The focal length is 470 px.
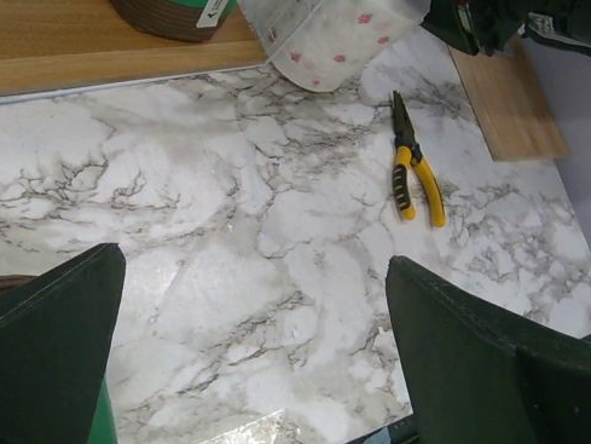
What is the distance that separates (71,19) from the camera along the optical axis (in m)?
0.317

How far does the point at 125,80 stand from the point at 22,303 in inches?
11.05

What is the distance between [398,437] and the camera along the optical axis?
0.405 metres

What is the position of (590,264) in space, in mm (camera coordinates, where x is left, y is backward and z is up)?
(-436, -722, -62)

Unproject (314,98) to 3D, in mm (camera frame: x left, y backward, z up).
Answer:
(-19, -467, 122)

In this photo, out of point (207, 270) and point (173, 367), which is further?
point (207, 270)

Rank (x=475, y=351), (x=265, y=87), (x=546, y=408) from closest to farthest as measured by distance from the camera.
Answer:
(x=546, y=408) < (x=475, y=351) < (x=265, y=87)

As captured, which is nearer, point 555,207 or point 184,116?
point 184,116

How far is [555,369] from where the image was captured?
0.210ft

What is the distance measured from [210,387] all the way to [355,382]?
129 mm

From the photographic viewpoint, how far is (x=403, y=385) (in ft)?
1.364

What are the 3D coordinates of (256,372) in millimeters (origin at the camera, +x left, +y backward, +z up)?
(28, -335, -105)

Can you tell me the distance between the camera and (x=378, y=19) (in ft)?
1.226

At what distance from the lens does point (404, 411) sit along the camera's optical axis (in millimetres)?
407

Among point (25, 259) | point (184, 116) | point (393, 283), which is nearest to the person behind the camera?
point (393, 283)

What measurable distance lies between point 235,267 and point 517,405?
289 mm

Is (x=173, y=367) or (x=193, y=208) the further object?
(x=193, y=208)

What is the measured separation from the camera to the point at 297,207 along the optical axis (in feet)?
1.337

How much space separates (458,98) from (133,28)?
45.6 centimetres

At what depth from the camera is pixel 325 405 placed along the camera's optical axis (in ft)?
1.184

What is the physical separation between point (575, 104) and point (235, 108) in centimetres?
63.3

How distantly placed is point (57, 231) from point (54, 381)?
205mm

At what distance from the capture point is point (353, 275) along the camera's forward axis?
1.382 feet
